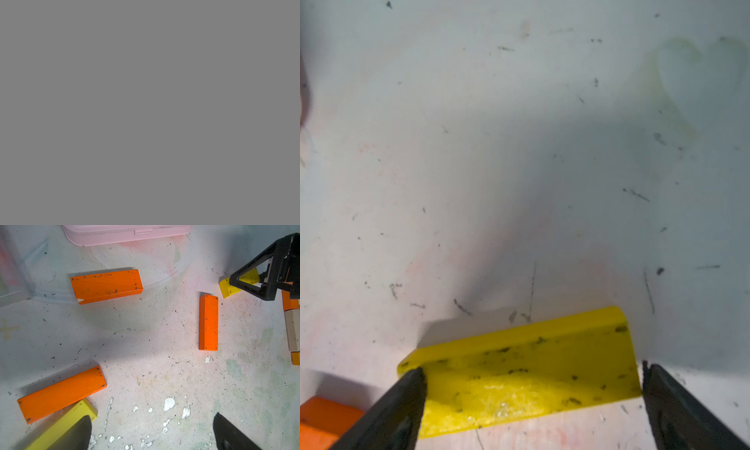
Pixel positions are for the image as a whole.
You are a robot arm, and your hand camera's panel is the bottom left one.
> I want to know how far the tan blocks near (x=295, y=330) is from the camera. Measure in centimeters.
27.6 cm
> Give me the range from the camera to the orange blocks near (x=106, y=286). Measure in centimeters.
17.1 cm
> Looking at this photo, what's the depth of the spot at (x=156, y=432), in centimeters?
18.4 cm
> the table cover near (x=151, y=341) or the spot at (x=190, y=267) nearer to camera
the table cover near (x=151, y=341)
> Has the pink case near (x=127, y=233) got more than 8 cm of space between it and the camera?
yes
